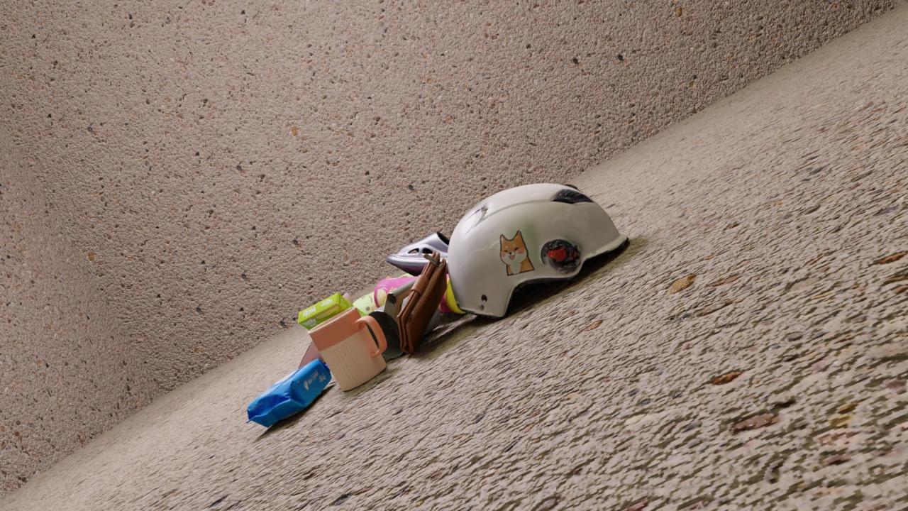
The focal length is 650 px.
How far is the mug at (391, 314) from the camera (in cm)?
105.8
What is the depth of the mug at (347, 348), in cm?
99.7
